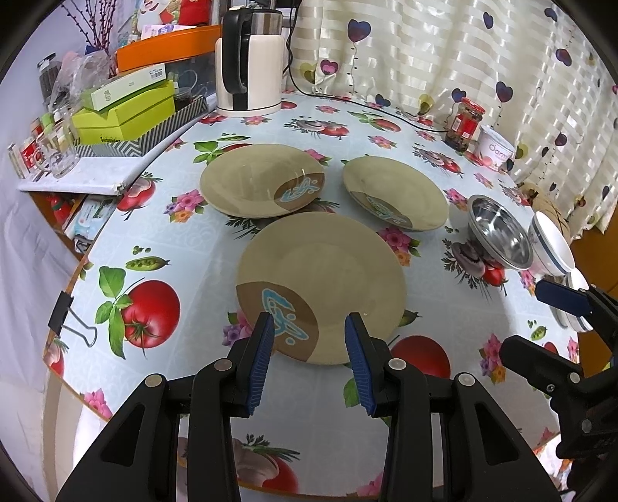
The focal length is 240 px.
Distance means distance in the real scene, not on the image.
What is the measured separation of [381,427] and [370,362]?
0.117 m

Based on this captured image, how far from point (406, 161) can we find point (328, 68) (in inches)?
15.21

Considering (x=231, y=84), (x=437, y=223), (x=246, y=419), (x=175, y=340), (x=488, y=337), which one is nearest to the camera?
(x=246, y=419)

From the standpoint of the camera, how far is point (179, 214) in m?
0.243

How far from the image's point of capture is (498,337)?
7.54 inches

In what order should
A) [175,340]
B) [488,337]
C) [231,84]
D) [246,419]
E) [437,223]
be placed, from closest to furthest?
[246,419] → [175,340] → [488,337] → [437,223] → [231,84]

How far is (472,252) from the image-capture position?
0.843 ft

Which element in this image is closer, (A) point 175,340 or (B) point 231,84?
(A) point 175,340

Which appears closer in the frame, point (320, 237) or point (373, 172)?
point (320, 237)

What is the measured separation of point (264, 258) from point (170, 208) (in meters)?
0.145

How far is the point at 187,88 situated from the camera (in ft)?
1.249

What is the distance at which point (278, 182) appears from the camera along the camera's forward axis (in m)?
0.274

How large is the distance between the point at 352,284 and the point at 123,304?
8.73 inches

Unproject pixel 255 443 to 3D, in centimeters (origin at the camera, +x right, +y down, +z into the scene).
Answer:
(-3.8, 13.3, 13.0)

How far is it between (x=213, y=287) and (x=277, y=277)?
0.059 metres

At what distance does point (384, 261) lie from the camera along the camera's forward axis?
0.721 ft

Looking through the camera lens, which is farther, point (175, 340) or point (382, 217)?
point (382, 217)

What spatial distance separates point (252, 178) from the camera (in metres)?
0.274

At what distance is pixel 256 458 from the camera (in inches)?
4.86

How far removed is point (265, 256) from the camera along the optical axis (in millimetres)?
211

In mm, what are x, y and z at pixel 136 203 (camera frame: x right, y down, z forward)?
(-226, -74, 249)

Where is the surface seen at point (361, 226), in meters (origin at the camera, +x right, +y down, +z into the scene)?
(0.056, -0.034, 0.237)

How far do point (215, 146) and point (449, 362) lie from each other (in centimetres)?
42.0
